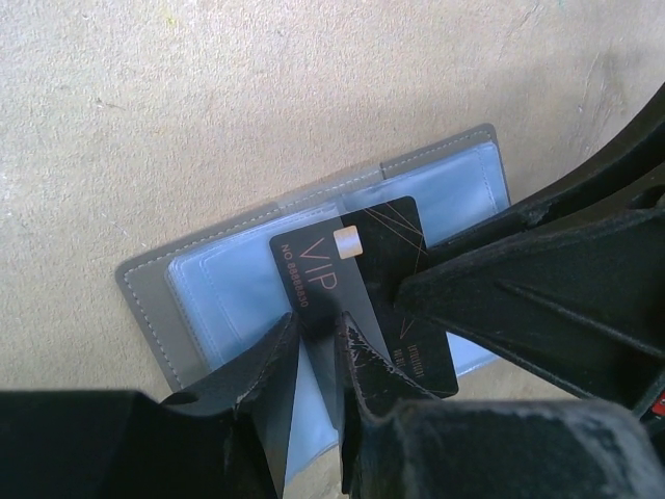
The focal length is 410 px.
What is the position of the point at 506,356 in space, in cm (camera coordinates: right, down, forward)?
(5.5, 3.4, 13.2)

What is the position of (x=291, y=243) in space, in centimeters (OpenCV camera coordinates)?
(-1.6, -0.3, 14.4)

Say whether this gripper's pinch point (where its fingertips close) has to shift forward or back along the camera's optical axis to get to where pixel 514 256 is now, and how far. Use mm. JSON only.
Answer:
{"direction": "back", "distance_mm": 24}

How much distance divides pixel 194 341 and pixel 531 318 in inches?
4.49

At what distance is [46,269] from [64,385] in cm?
3.8

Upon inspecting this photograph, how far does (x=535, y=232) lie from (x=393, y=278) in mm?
52

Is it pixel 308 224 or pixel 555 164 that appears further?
pixel 555 164

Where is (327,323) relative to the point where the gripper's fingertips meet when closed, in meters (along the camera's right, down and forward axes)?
(0.005, 0.001, 0.002)

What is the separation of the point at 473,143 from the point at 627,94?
0.110 m

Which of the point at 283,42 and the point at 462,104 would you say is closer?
the point at 283,42

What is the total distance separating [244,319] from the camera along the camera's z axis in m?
0.144

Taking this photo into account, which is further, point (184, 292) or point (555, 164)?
point (555, 164)

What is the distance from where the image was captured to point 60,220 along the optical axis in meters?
0.122

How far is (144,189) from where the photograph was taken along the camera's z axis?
13.0 centimetres

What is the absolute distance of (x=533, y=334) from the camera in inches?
5.12

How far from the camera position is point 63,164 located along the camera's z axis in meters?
0.120

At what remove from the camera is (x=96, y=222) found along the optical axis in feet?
0.414

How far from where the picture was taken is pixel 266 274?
14.5 centimetres

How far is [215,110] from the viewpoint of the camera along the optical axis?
0.135 meters

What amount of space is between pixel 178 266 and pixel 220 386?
0.224ft

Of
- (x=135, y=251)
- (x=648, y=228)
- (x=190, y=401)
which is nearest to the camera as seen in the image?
(x=190, y=401)

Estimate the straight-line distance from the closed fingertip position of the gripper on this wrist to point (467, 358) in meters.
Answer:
0.083

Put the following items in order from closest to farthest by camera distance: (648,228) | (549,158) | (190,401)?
(190,401) < (648,228) < (549,158)

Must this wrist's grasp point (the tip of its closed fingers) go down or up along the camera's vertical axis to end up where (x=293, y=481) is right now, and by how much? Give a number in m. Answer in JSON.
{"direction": "down", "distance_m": 0.072}

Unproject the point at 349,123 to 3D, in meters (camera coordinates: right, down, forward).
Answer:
(0.005, -0.049, 0.154)

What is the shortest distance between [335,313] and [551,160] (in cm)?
13.5

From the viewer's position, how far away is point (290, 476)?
16.6cm
